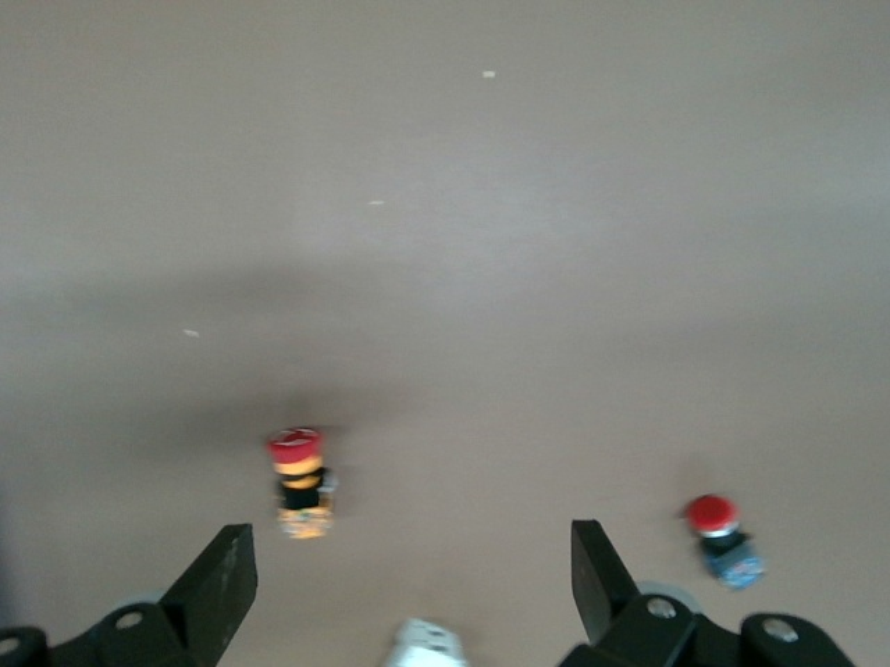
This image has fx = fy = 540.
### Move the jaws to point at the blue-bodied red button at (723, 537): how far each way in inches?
9.9 inches right / 5.8 inches down

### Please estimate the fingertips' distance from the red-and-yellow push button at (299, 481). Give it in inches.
10.2 inches

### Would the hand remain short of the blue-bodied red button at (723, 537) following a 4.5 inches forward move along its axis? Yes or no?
yes

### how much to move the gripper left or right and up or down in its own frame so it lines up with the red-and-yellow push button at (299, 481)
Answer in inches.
3.8 inches left / 3.0 inches down

